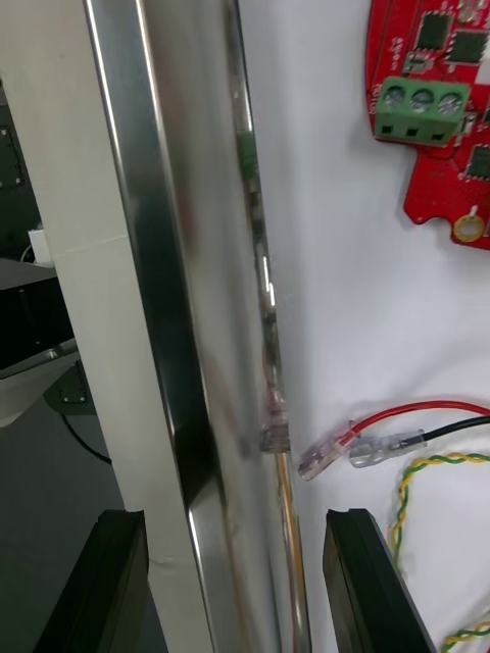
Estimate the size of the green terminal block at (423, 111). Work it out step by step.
True span ~ 1.6 cm
Opposite edges: (377, 106), (462, 116)
Span in the image = sqrt((462 - 377)**2 + (116 - 106)**2) = 86 px
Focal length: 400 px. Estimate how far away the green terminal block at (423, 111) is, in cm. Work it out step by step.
Depth = focal length * true span / span in the image = 400 * 1.6 / 86 = 7.4 cm
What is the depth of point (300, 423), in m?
0.125
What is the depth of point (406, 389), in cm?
11.3
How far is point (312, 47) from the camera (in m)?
0.091
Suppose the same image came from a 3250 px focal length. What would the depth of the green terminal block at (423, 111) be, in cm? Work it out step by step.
Depth = focal length * true span / span in the image = 3250 * 1.6 / 86 = 60.5 cm
